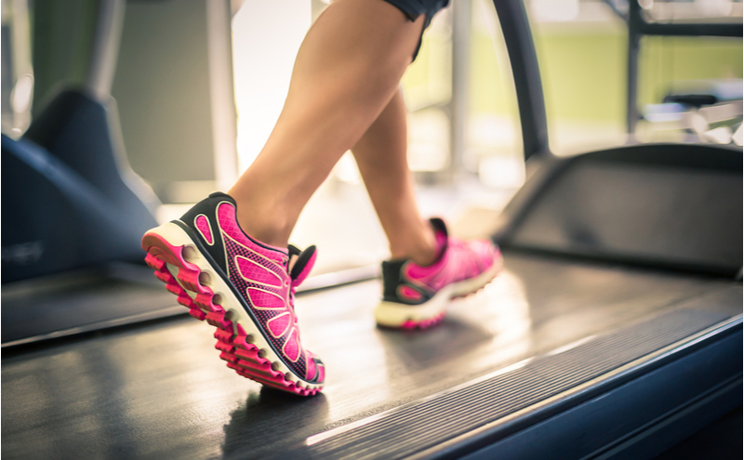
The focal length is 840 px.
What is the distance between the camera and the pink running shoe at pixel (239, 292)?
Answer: around 36.1 inches
